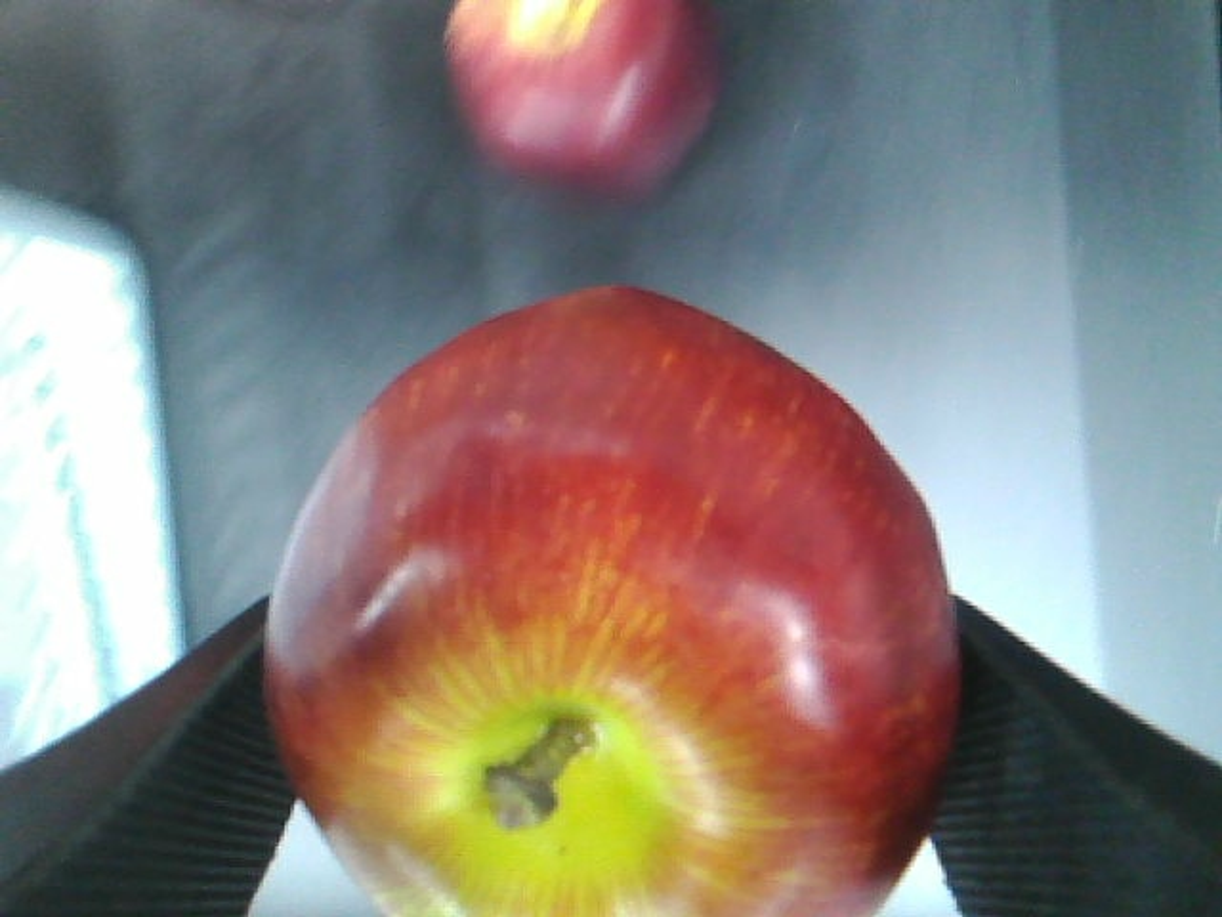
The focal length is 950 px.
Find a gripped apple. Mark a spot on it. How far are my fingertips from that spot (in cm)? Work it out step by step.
Where the fingertips would meet: pixel (613, 668), depth ≈ 12.0 cm
Gripped apple: pixel (613, 650), depth ≈ 8.6 cm
Forward = object depth - fingertip depth = 8.6 - 12.0 = -3.4 cm
Right of the fingertips ≈ 0.0 cm
Down from the fingertips ≈ -1.0 cm
Total distance = sqrt(forward^2 + right^2 + down^2) = sqrt((-3.4)^2 + 0.0^2 + (-1.0)^2) = 3.5 cm
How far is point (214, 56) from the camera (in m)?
0.368
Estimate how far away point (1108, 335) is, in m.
0.305
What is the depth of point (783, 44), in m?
0.324
